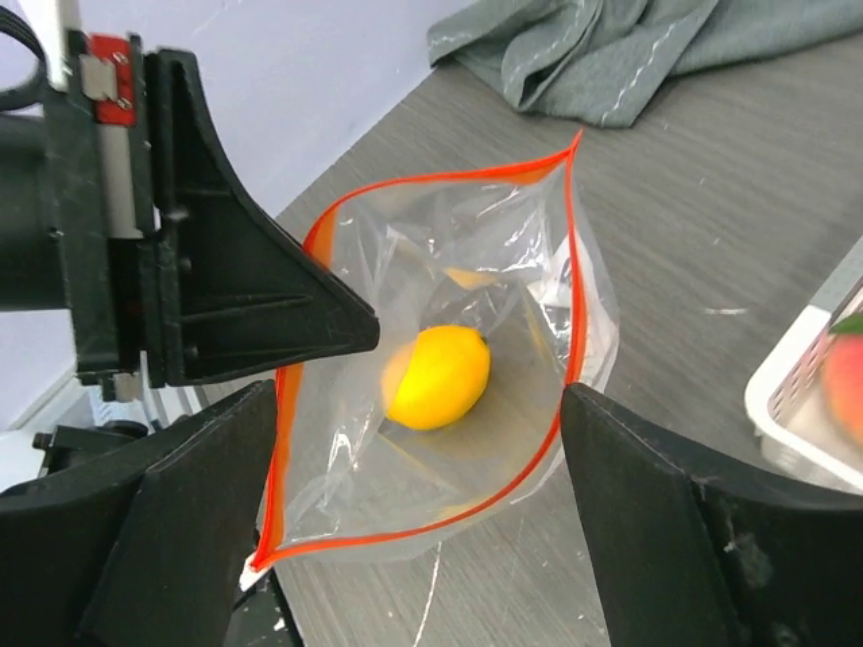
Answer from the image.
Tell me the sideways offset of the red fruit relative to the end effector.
21 cm right
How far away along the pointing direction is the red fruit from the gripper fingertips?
7 cm
